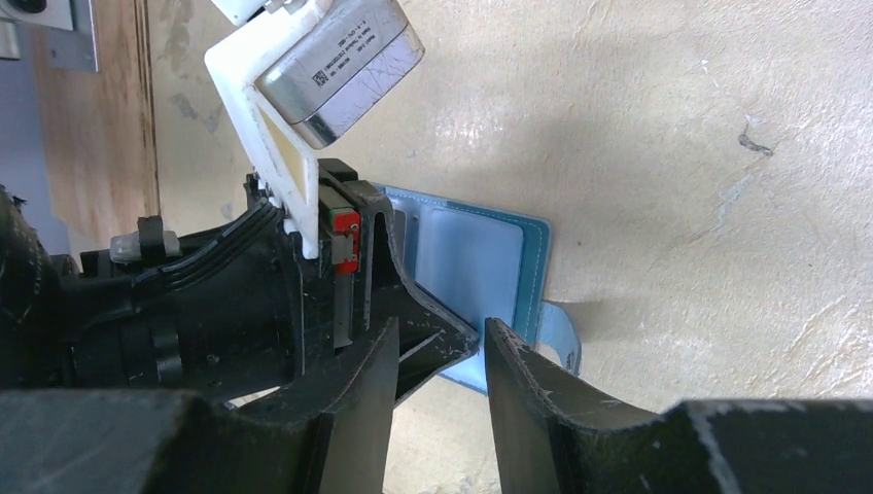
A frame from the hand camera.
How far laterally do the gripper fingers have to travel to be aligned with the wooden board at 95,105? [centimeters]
32.3 to the left
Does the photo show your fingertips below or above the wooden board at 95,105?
below
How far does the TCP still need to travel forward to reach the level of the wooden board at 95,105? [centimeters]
30.1
